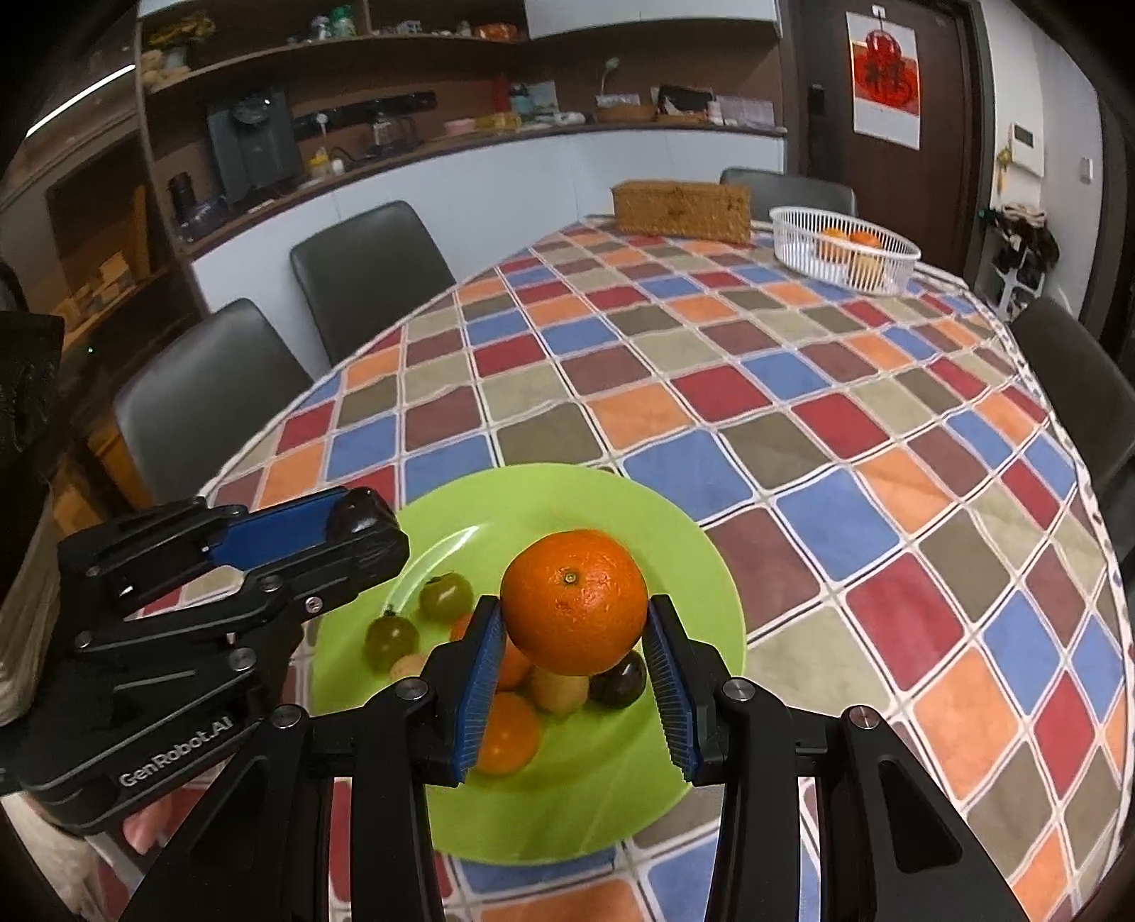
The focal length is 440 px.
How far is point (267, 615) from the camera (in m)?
0.084
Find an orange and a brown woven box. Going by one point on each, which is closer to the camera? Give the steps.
Orange: at (573, 593), depth ≈ 10.3 cm
Brown woven box: at (648, 206), depth ≈ 66.6 cm
Compare the depths: 10.3 < 66.6
Answer: orange
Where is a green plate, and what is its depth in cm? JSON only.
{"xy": [601, 779], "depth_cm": 15.1}
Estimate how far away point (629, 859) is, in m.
0.134
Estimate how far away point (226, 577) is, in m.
0.264
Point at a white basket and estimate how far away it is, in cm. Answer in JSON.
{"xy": [833, 260], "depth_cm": 47.4}
